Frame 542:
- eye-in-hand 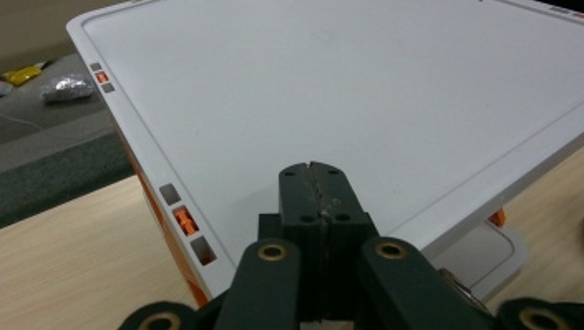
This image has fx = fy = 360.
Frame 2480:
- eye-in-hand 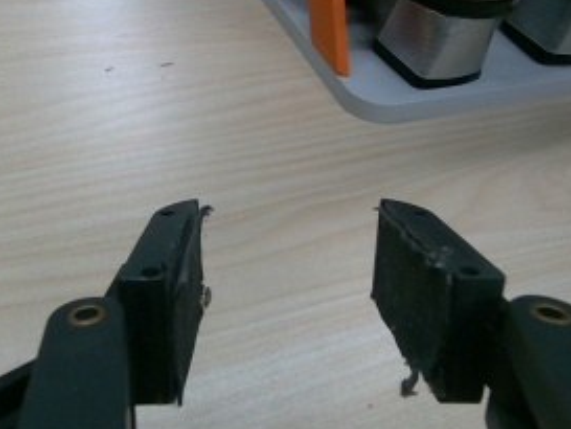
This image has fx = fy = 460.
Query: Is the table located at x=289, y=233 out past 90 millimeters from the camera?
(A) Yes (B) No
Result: (A) Yes
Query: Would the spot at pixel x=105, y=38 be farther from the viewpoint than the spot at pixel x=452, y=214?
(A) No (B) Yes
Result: (B) Yes
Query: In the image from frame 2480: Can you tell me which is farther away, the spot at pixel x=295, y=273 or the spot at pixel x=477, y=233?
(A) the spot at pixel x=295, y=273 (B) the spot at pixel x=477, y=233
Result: (B) the spot at pixel x=477, y=233
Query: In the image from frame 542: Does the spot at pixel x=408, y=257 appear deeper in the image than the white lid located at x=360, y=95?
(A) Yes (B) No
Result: (B) No
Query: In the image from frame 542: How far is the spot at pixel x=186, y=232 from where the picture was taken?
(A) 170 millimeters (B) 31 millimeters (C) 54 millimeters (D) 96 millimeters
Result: (D) 96 millimeters
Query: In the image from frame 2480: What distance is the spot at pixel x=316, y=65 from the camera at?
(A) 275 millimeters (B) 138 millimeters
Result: (A) 275 millimeters
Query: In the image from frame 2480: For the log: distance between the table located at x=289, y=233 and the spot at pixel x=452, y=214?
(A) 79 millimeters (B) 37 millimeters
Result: (A) 79 millimeters
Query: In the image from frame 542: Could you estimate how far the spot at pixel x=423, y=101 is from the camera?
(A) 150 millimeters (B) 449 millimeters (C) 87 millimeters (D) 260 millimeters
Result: (A) 150 millimeters
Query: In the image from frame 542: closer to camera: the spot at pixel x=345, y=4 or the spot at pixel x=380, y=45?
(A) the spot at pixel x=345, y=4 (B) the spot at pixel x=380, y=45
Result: (B) the spot at pixel x=380, y=45
